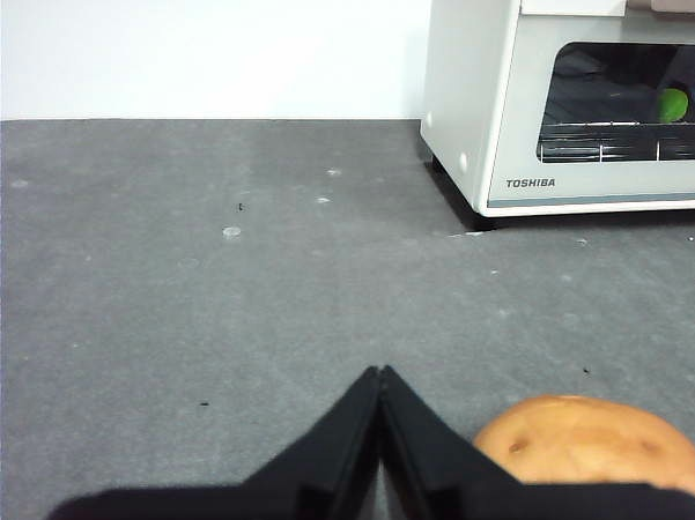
Query: Sideways distance, fingertips to the round orange-brown potato seen at (551,439), in centimeters?
Result: Close to 6.2 cm right.
Query: To point directly at the round orange-brown potato seen at (551,439), which way does the arm need to shift in the wrist camera view, upward or downward?
Result: Go down to aim at the round orange-brown potato seen at (551,439).
Query: Guess how far the round orange-brown potato seen at (551,439) is from the lens. In centimeters, please.
Result: I'd say 19.4 cm.
